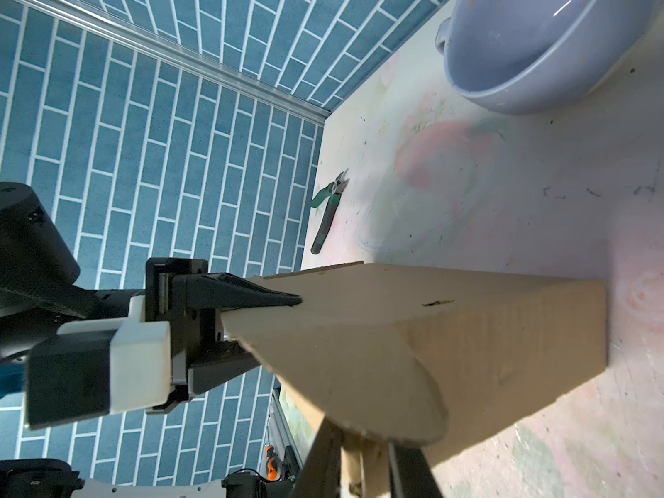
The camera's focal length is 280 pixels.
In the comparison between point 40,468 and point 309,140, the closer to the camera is point 40,468.
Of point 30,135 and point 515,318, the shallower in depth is point 515,318.
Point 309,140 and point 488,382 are 0.781 meters apart.
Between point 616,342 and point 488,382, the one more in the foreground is point 488,382.
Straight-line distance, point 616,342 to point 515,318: 0.088 meters.
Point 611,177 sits 0.162 meters from the camera.
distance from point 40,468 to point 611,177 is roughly 0.604 meters
